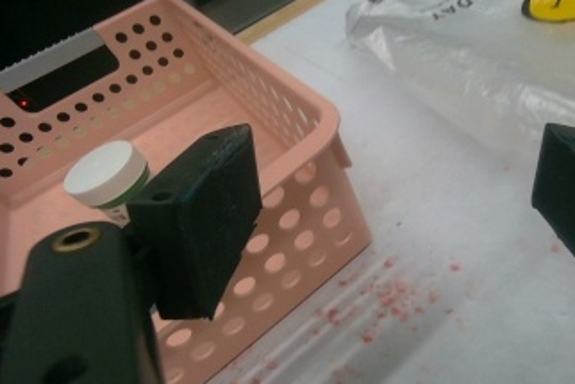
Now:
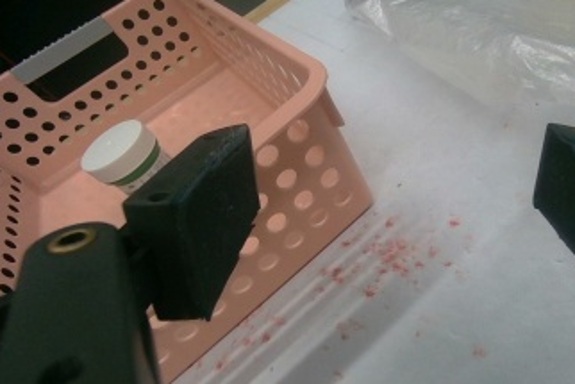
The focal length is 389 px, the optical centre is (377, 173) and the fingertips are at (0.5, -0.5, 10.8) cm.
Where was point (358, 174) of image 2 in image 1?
[359, 213]
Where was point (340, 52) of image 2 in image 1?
[337, 80]
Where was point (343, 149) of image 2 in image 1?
[348, 189]
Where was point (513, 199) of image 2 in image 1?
[514, 246]
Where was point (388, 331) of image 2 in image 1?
[386, 381]
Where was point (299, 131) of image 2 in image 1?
[307, 172]
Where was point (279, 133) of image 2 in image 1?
[288, 175]
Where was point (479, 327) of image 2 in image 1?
[481, 381]
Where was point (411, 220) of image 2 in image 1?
[410, 262]
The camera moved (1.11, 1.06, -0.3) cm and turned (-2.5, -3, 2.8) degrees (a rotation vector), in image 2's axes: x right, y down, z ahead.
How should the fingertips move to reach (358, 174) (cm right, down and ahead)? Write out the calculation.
Match in image 1: (359, 213)
Lens distortion: small
Corrected for the turn = (359, 213) rotated by (2.5, 3, -2.8) degrees = (381, 196)
Parallax in x = 381 - 358 = 23 px
Pixels from centre = 381 - 377 = 4 px
Depth = (focal length * move right - pixels from centre * move ahead) / parallax = (389 * 1.11 - 4 * (-0.3)) / 23 = (431.79 - (-1.2)) / 23 = 432.99 / 23 = 18.8 cm
Right of the camera = (x - centre x) * depth / focal length = (358 - 377) * 18.8 / 389 = -0.9 cm
Down from the camera = (y - centre y) * depth / focal length = (174 - 173) * 18.8 / 389 = 0.0 cm
From the fingertips = (right, down, depth) - fingertips = (-0.9, 0.0, 18.8) - (0.5, -0.5, 10.8) = (-1.4, 0.5, 8.0) cm
Is that point where the fingertips would close? no
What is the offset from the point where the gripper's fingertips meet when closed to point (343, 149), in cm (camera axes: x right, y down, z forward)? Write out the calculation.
Match in image 1: (348, 189)
Lens distortion: small
Corrected for the turn = (348, 189) rotated by (2.5, 3, -2.8) degrees = (369, 173)
Parallax in x = 369 - 343 = 26 px
Pixels from centre = 369 - 377 = -8 px
Depth = (focal length * move right - pixels from centre * move ahead) / parallax = (389 * 1.11 - (-8) * (-0.3)) / 26 = (431.79 - 2.4) / 26 = 429.39 / 26 = 16.5 cm
Right of the camera = (x - centre x) * depth / focal length = (343 - 377) * 16.5 / 389 = -1.4 cm
Down from the camera = (y - centre y) * depth / focal length = (149 - 173) * 16.5 / 389 = -1.0 cm
From the fingertips = (right, down, depth) - fingertips = (-1.4, -1.0, 16.5) - (0.5, -0.5, 10.8) = (-1.9, -0.5, 5.7) cm
Is that point where the fingertips would close? no
